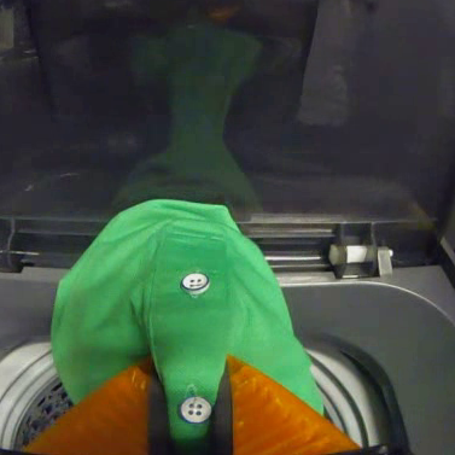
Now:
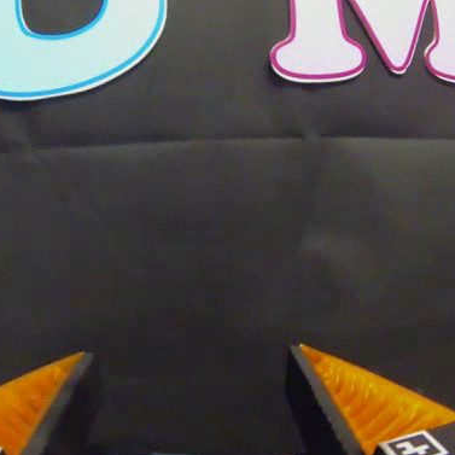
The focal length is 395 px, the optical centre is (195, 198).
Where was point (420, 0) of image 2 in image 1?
out of view
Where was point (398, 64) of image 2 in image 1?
out of view
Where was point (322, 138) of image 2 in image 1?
out of view
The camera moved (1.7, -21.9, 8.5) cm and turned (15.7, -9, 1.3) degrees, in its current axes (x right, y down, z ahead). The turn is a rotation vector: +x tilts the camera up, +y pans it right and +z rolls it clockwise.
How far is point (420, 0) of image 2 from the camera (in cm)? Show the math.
Same point in image 1: out of view, so can't triangulate
Depth ≈ 38.9 cm
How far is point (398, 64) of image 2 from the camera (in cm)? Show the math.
Same point in image 1: out of view, so can't triangulate
Depth ≈ 41.5 cm
